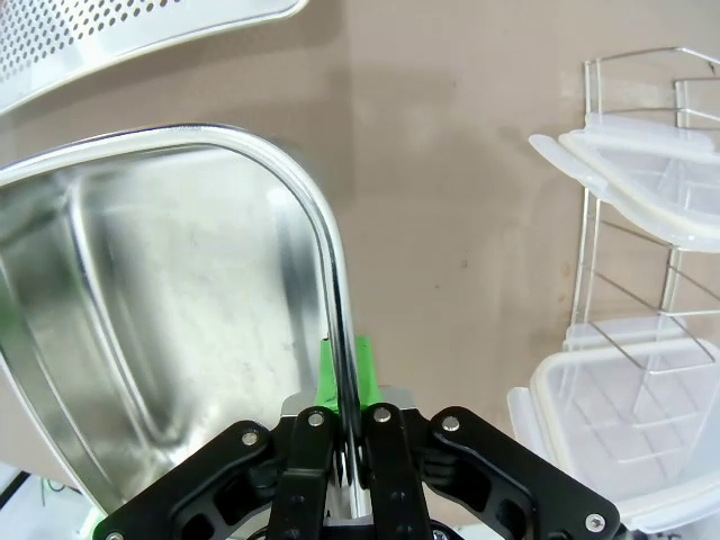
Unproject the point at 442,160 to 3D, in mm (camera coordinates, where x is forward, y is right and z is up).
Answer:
(260, 52, 77)

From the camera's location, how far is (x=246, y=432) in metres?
0.098

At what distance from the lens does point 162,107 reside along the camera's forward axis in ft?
0.839

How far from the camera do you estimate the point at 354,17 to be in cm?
23.4

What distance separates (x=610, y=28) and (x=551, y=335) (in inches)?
9.58

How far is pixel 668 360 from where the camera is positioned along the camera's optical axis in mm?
292

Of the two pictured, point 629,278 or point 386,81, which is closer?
point 386,81

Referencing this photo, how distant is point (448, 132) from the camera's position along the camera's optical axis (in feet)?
0.833

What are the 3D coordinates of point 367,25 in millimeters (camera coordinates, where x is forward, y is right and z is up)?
(236, 2, 167)

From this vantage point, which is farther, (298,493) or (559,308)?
(559,308)

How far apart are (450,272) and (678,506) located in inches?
8.75

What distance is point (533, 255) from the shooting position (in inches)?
10.85

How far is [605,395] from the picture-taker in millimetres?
303

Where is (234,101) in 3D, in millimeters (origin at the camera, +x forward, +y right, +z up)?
(253, -89, 120)

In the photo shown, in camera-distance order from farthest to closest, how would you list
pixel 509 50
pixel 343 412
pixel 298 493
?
pixel 509 50
pixel 343 412
pixel 298 493

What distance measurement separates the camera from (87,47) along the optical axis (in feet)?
0.757

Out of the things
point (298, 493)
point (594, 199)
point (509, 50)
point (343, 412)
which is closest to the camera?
point (298, 493)

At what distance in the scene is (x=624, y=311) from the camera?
0.928 ft

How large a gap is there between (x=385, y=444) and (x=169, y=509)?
0.175 feet

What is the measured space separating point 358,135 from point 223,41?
0.395 feet

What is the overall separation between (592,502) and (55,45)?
42.2 cm

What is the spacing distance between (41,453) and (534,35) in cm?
69.8
